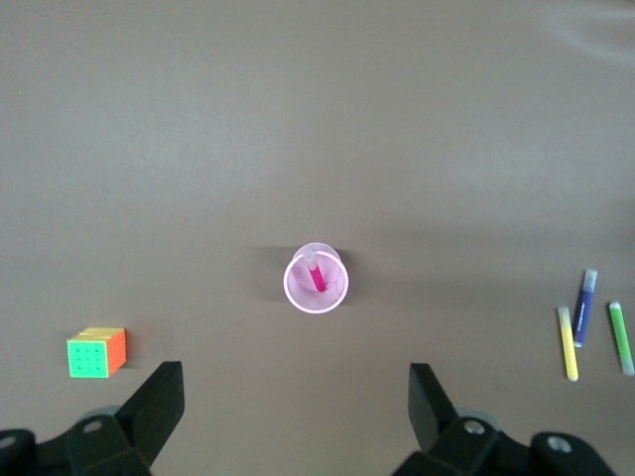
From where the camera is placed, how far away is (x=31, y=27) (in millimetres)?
574

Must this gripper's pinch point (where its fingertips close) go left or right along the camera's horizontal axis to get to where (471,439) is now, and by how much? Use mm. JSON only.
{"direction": "right", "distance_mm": 50}

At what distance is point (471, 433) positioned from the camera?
102mm

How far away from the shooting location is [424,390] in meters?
0.127

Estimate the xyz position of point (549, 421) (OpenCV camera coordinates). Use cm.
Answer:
(40.5, 31.9, 67.4)

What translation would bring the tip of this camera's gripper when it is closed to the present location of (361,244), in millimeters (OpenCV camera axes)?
(78, -58, 463)

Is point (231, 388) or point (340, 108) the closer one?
point (340, 108)

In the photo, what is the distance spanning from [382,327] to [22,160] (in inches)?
25.14

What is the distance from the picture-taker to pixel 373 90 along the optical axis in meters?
0.593

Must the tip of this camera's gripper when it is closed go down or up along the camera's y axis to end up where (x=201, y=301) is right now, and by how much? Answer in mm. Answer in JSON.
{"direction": "down", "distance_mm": 37}

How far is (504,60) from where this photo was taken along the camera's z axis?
1.928ft

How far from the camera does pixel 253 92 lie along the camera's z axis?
591mm

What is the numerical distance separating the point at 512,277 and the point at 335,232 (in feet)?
0.999

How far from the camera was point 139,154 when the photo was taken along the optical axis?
0.603m

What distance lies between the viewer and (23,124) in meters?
0.594

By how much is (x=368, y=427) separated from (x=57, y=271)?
590 mm

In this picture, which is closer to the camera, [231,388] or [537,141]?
[537,141]

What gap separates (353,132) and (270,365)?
1.343 feet

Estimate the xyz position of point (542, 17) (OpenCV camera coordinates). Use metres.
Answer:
(0.337, -0.342, 0.579)

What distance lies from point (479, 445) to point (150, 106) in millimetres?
638

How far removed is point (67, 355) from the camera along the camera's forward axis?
0.648 m

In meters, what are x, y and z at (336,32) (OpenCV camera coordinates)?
(0.025, -0.318, 0.579)

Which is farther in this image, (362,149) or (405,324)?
(405,324)

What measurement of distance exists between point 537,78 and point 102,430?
699mm

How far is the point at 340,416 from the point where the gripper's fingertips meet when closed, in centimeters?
56.2
